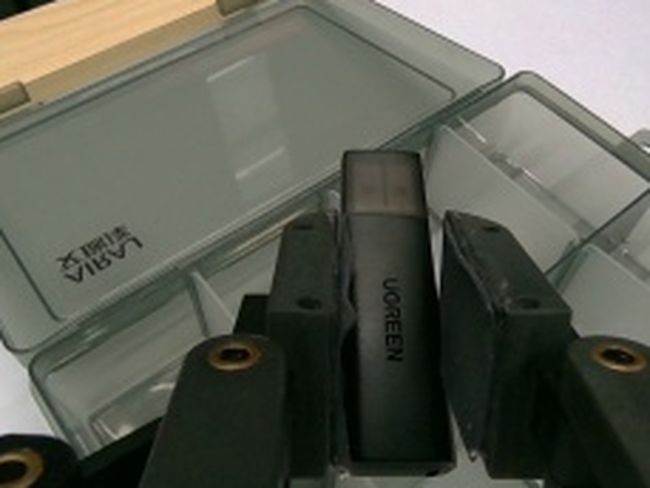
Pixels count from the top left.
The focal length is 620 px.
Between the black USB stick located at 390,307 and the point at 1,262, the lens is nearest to the black USB stick located at 390,307.
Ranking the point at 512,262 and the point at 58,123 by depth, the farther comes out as the point at 58,123.
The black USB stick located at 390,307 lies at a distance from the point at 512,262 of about 22 mm.
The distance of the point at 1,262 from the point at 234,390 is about 168 mm.
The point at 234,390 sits 67 mm from the camera.
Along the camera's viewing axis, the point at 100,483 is 68 mm out.
